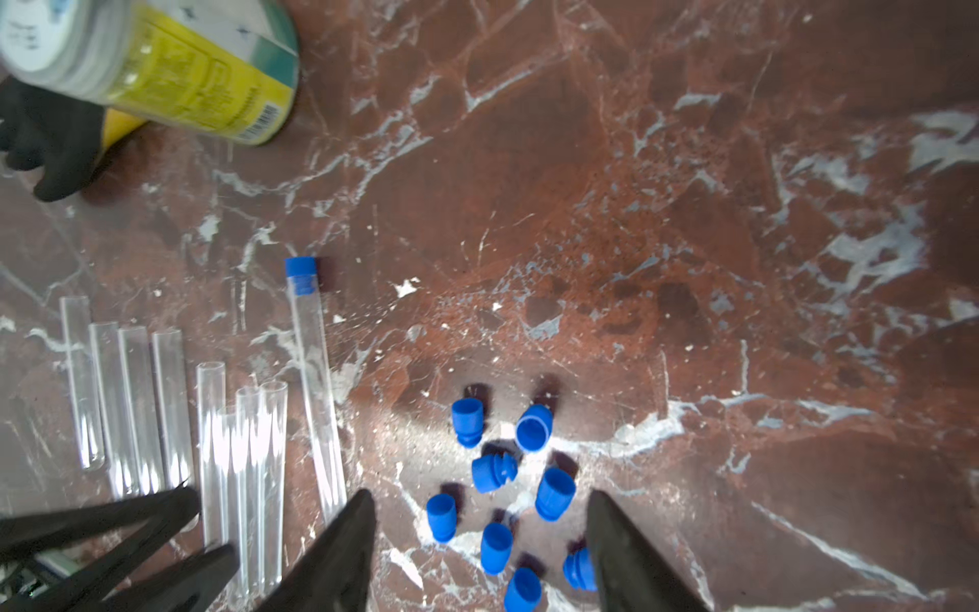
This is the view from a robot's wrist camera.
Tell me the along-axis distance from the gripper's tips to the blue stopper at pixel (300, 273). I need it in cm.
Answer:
~12.0 centimetres
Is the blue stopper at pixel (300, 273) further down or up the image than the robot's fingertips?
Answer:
up
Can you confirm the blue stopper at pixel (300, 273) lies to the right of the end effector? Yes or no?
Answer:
no
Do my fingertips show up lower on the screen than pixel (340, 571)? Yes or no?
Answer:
no
